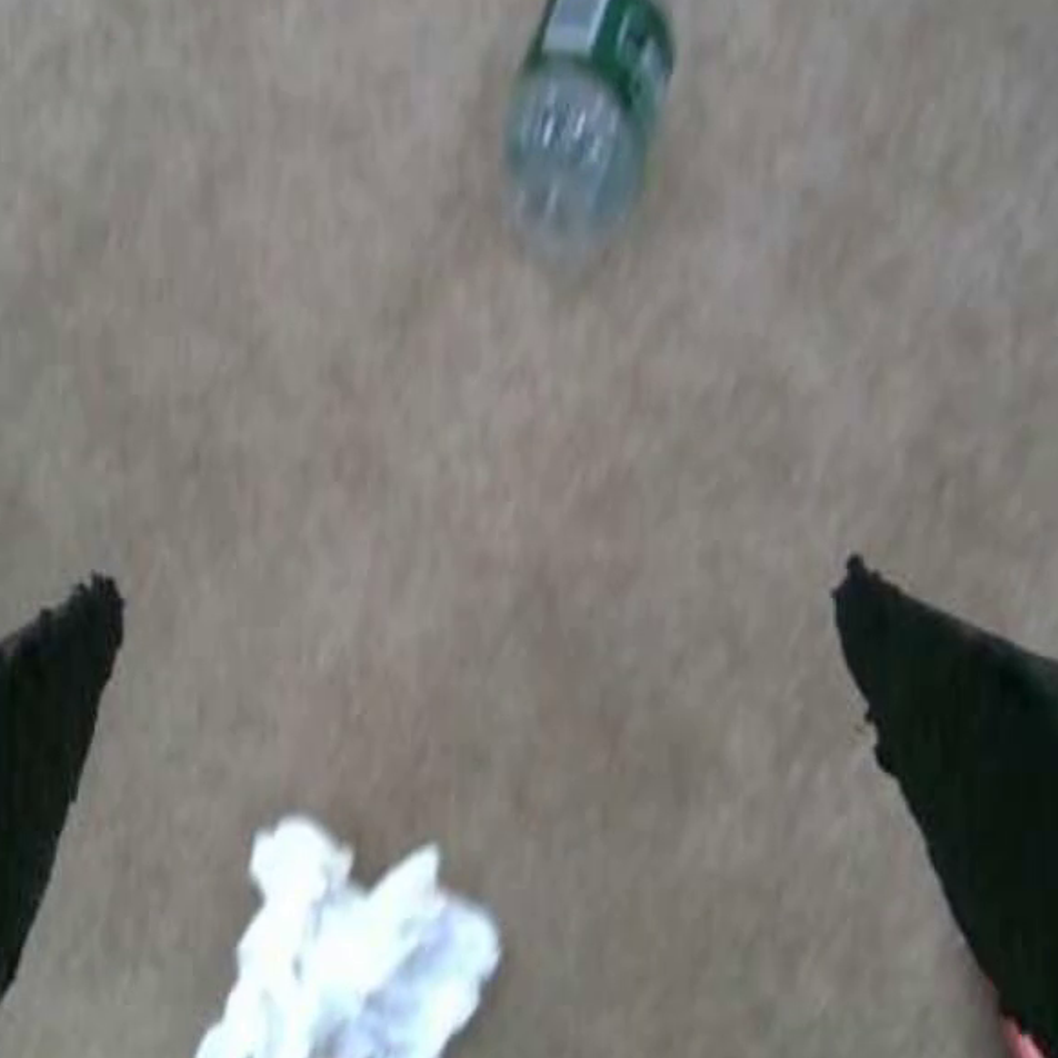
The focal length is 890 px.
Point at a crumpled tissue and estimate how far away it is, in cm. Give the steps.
Location: (349, 986)
Endpoints: (234, 977), (453, 1037)
Apparent size = √((453 − 234)² + (1037 − 977)²) = 227 px
Real size ≈ 7.5 cm
Distance = focal length × real size / apparent size = 890 × 7.5 / 227 = 29.4 cm
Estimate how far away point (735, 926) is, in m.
0.316
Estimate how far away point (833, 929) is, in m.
0.316
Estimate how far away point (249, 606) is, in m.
0.343
